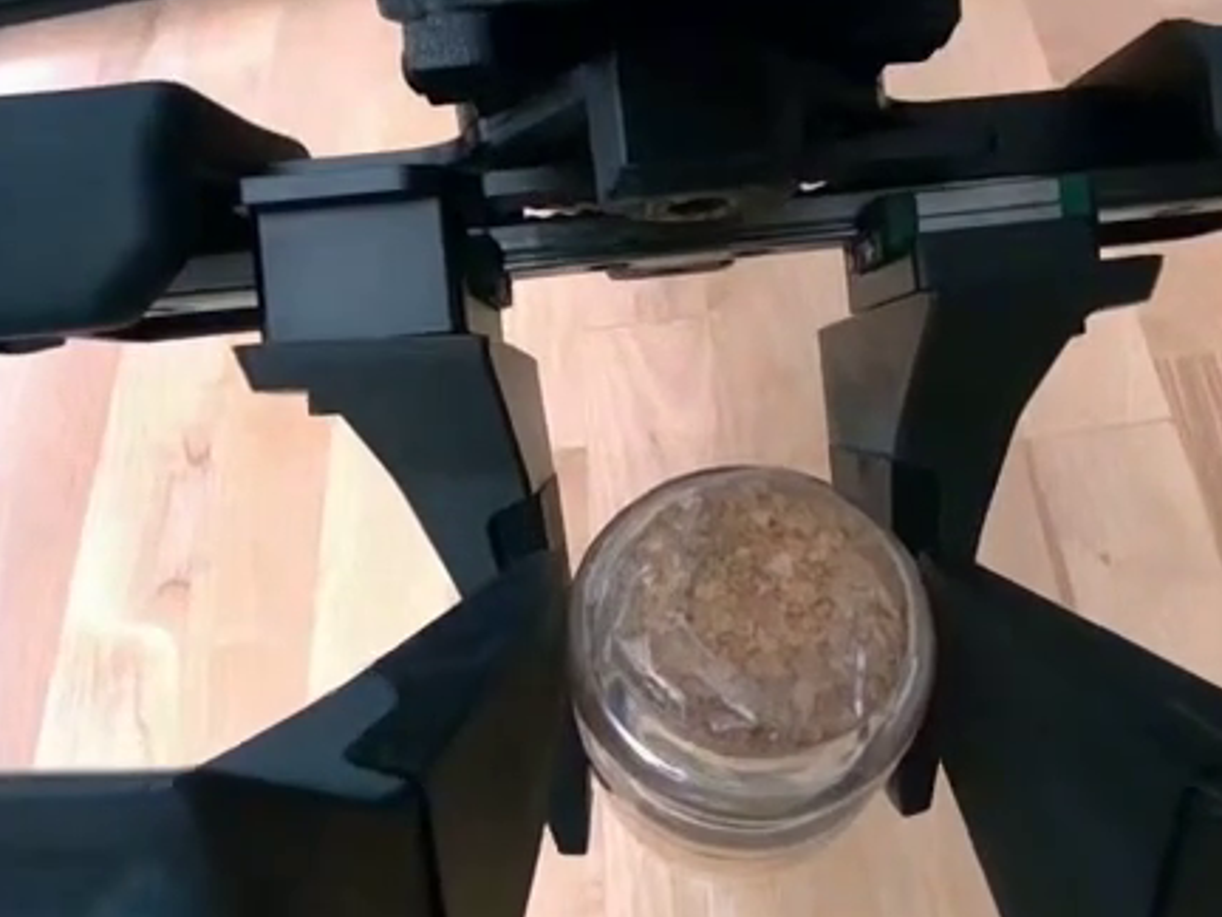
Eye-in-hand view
* **width across the small round jar at column 751, row 615:** 1.4 inches
* **depth to the small round jar at column 751, row 615:** 3.6 inches
